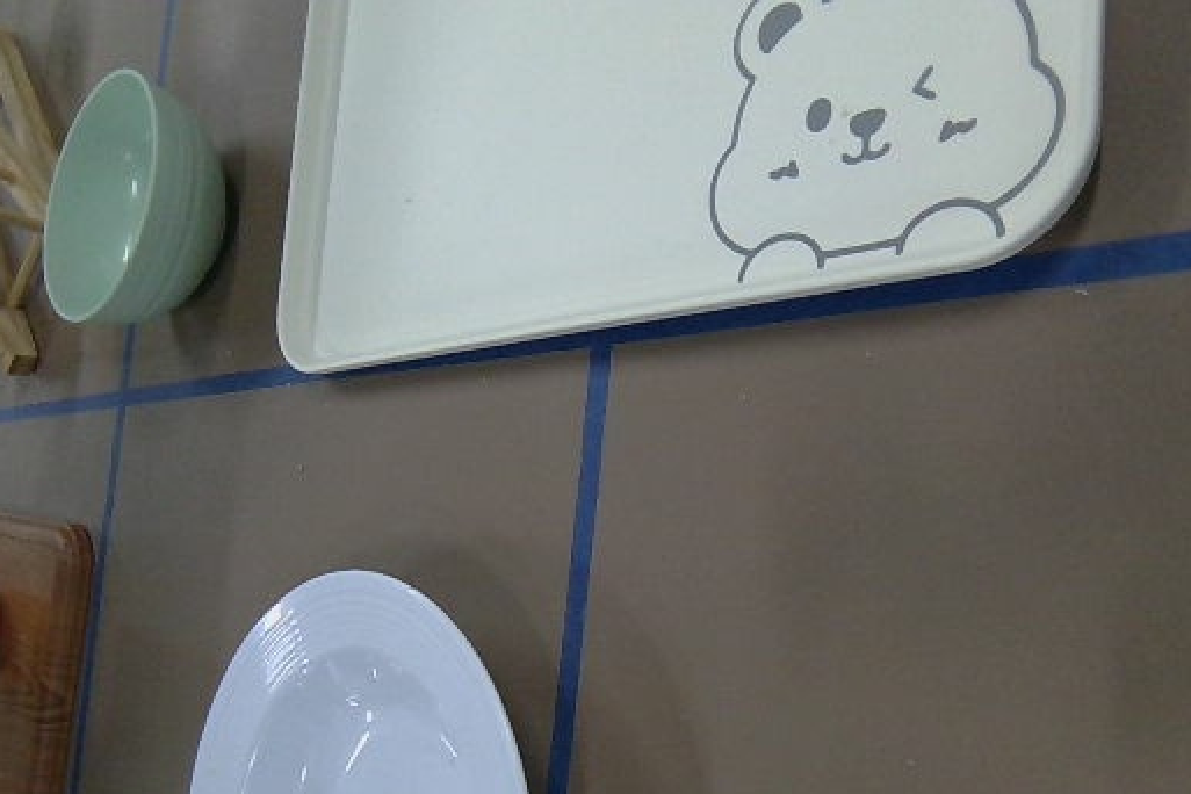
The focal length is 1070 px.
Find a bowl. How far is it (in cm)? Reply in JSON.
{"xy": [103, 242], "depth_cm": 61.4}
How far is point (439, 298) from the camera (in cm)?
45.1
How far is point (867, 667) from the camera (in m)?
0.308
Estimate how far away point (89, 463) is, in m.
0.675
